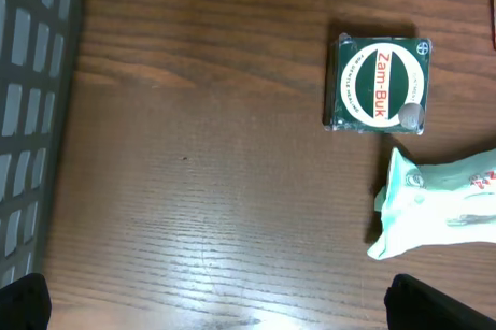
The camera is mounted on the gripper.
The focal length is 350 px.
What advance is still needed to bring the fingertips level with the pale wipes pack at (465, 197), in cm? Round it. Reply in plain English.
Along where the gripper points, the separation between its tips and the pale wipes pack at (465, 197) is 12 centimetres.
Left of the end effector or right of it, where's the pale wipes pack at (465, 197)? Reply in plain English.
To line up with the pale wipes pack at (465, 197), the gripper must shift right.
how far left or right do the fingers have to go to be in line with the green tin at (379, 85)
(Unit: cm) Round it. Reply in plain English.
The arm's lateral step to align the jaws with the green tin at (379, 85) is 11 centimetres right.
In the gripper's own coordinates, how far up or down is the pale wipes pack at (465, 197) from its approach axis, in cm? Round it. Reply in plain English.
The up/down offset of the pale wipes pack at (465, 197) from the tool axis, in the gripper frame, is 4 centimetres down.
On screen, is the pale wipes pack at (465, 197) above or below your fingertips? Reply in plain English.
In the image, the pale wipes pack at (465, 197) is above the fingertips.
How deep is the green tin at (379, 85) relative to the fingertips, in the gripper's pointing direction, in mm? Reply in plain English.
Projected onto the approach axis, the distance from the fingertips to the green tin at (379, 85) comes to 163 millimetres.
